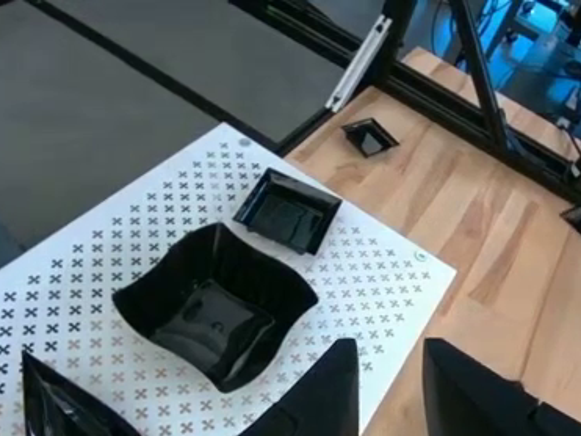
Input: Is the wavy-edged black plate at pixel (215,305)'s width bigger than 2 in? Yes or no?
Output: yes
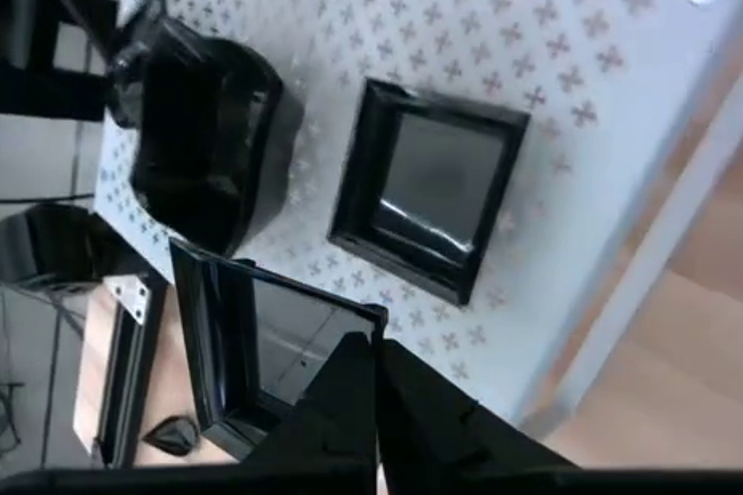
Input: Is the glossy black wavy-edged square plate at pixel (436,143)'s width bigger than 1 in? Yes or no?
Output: yes
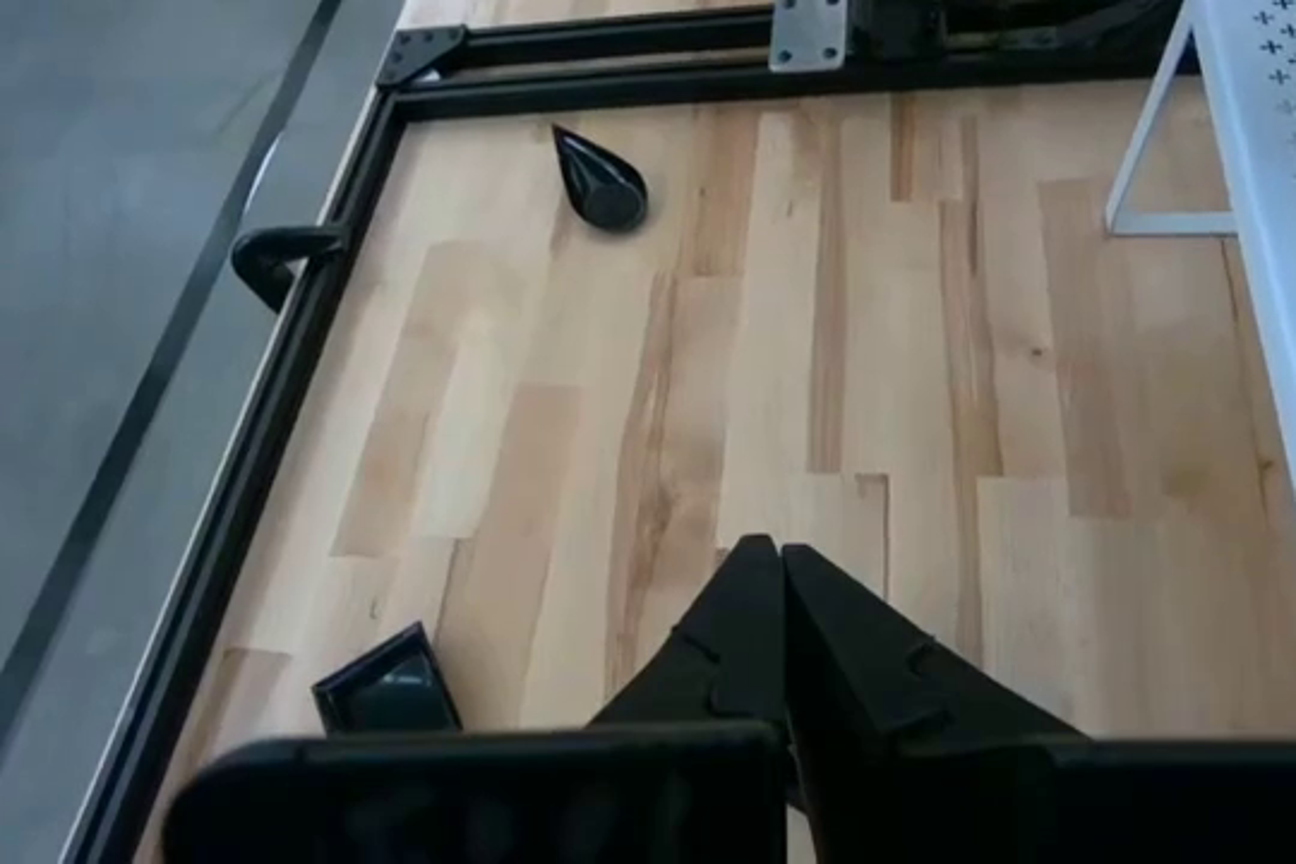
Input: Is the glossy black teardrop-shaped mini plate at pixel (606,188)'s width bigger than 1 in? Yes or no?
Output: yes
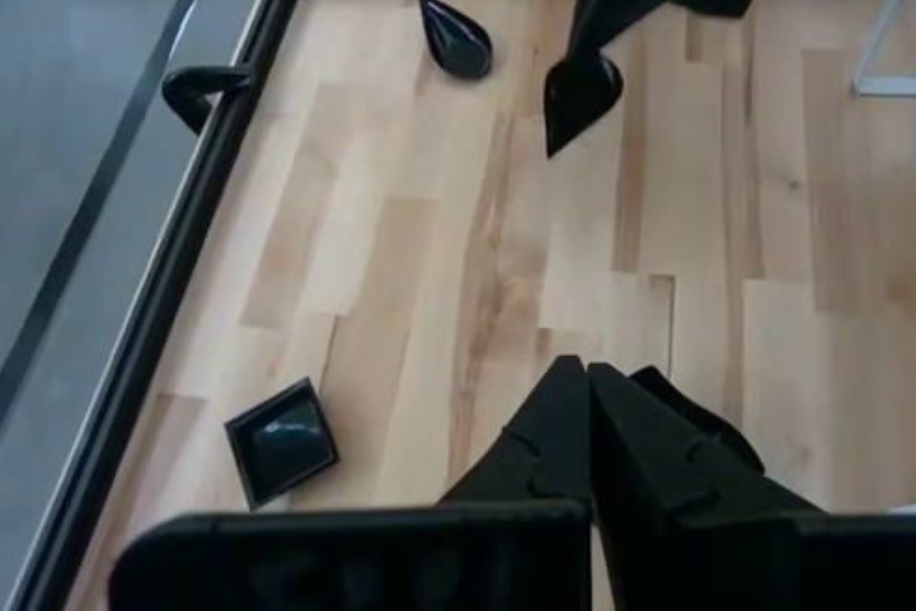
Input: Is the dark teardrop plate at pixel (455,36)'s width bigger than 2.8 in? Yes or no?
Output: no
